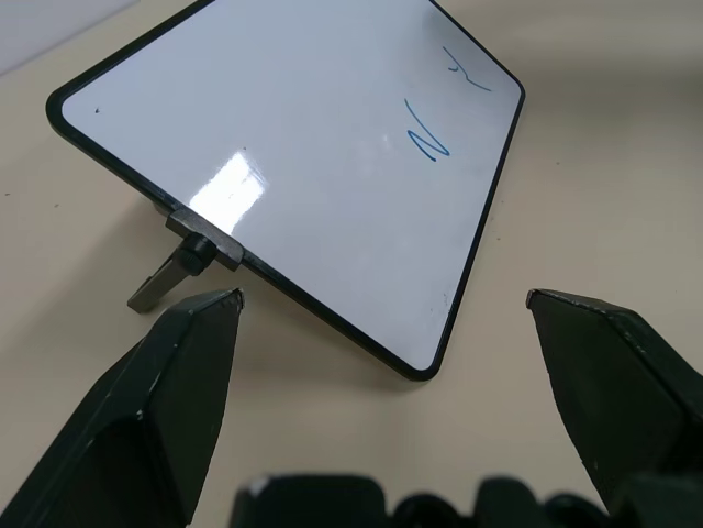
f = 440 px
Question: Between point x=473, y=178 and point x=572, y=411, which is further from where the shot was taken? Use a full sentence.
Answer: Of point x=572, y=411 and point x=473, y=178, the one with the larger depth is point x=473, y=178.

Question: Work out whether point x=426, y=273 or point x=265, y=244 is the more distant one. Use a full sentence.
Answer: Of the two, point x=426, y=273 and point x=265, y=244, the farther is point x=426, y=273.

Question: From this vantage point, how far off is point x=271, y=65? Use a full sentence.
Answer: The distance between the lens and point x=271, y=65 is 225mm.

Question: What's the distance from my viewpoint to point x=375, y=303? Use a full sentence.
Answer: The estimated depth of point x=375, y=303 from the camera is 205mm.

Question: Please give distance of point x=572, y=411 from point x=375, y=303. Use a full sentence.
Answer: Point x=572, y=411 and point x=375, y=303 sit about 126mm from each other.

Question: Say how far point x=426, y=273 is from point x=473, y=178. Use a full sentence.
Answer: The distance separating point x=426, y=273 and point x=473, y=178 is roughly 87mm.

